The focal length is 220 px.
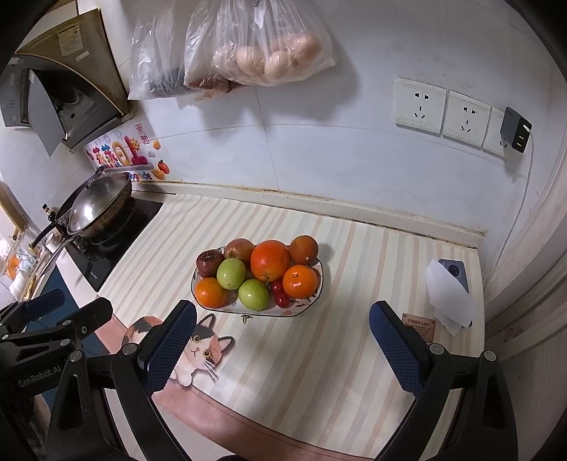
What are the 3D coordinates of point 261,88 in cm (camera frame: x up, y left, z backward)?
(29.4, 3.9, -34.6)

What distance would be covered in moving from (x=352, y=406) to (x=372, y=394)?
3.7cm

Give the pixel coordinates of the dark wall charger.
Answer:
[515, 131]

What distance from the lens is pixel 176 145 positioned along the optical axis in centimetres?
55.3

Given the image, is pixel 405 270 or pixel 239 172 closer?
pixel 405 270

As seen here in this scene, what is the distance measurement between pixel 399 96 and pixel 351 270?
34.3 centimetres

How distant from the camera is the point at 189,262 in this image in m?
0.51

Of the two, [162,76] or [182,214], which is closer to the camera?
[162,76]

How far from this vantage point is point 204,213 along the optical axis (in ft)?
2.04

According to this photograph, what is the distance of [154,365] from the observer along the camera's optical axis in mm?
65

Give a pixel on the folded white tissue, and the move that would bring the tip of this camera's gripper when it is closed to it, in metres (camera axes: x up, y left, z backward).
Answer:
[448, 300], offset (-0.075, -0.311, -0.183)

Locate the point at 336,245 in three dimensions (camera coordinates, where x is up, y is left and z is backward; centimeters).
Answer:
(-1.1, -11.9, -47.3)

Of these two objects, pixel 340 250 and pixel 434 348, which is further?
pixel 340 250

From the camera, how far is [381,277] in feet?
1.32

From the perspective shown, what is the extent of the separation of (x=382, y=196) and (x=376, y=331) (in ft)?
1.33

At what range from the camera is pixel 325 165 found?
1.453 ft

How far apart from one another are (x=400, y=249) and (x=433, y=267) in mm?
91

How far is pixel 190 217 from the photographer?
24.61 inches

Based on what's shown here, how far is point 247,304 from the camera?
37.0 centimetres
